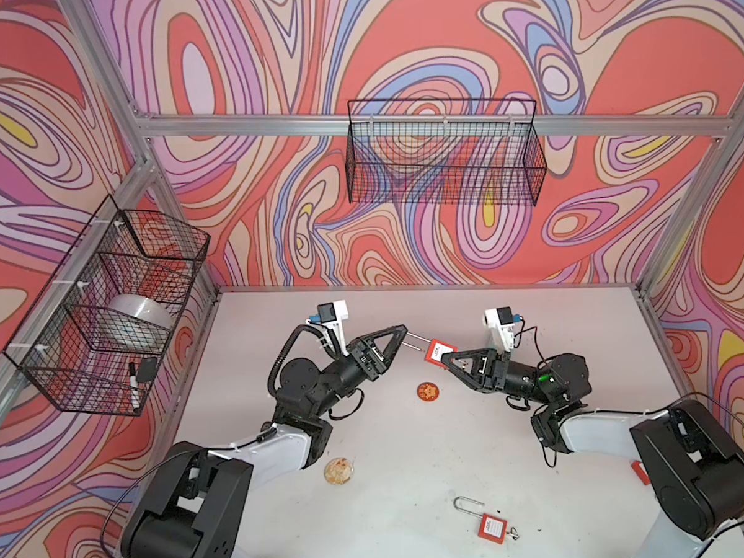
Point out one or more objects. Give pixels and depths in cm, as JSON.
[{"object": "side black wire basket", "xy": [91, 343], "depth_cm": 75.5}, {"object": "beige round badge", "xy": [338, 471], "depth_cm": 89.8}, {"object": "red star badge", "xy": [428, 392], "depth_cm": 102.3}, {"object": "back black wire basket", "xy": [472, 152], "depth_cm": 100.4}]
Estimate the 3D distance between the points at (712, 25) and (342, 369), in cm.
90.4
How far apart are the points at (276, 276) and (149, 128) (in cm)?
45.1
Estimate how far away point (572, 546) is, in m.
0.83
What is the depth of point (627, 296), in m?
1.25
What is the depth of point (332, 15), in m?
0.81
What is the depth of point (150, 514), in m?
0.46
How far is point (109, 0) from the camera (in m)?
0.77
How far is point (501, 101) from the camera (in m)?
0.93
